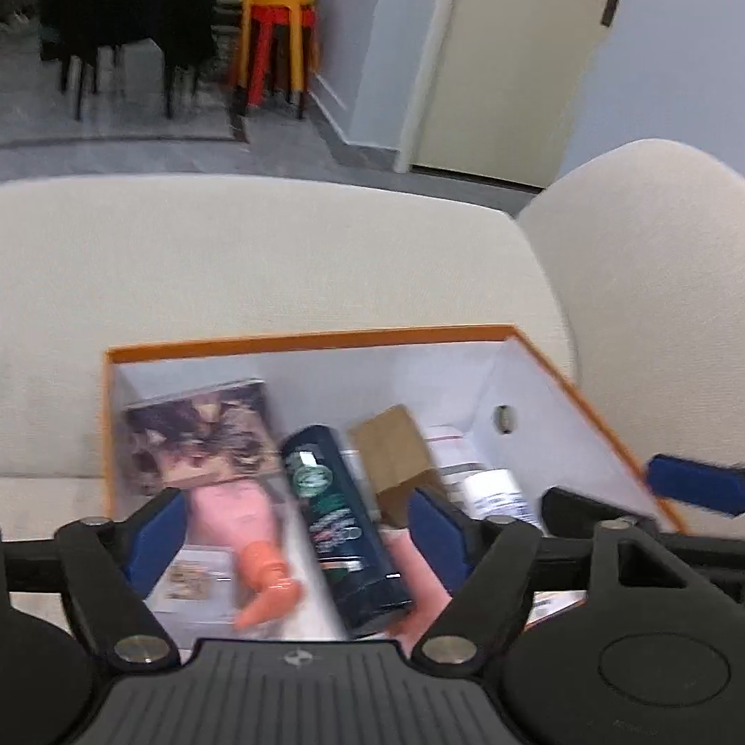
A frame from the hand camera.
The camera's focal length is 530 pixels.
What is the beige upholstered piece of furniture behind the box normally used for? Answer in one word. Sitting
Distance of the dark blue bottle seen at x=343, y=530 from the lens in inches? About 10.6 inches
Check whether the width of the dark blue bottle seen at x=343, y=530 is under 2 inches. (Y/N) Y
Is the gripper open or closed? It is open
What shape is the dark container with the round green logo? A long cylinder
